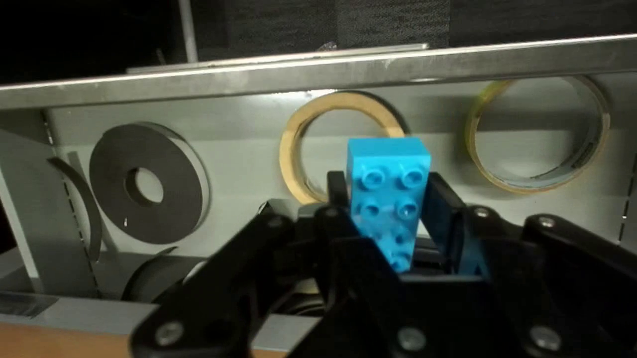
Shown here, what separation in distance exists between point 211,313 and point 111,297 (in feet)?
1.384

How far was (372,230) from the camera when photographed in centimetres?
16.2

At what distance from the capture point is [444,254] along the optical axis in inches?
5.56

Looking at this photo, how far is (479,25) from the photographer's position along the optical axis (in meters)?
1.051

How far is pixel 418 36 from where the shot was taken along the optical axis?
1087mm

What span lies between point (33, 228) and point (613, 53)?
18.98 inches

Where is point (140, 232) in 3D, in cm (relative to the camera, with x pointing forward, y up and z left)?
(38.5, -5.6, 18.9)

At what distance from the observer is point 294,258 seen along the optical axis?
118mm

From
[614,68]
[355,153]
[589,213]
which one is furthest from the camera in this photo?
[589,213]

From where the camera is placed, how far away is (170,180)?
0.357 m

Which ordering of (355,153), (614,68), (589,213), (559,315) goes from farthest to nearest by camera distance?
(589,213) > (614,68) > (355,153) > (559,315)

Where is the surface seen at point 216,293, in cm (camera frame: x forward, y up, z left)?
(8.7, -2.7, 2.5)

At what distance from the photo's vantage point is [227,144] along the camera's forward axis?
13.60 inches

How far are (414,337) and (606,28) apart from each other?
128.1 centimetres

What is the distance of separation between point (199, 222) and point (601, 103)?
35.6 centimetres

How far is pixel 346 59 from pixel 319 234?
159mm

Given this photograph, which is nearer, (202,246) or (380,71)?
(380,71)

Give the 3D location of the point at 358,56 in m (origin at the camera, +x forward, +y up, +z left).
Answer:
(0.241, 0.082, -0.025)

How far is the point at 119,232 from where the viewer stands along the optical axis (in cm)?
39.9

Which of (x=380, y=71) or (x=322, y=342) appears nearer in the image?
(x=322, y=342)

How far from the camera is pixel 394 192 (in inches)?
6.17

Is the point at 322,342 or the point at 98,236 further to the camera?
the point at 98,236

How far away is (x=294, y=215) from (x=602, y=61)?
25.8 cm
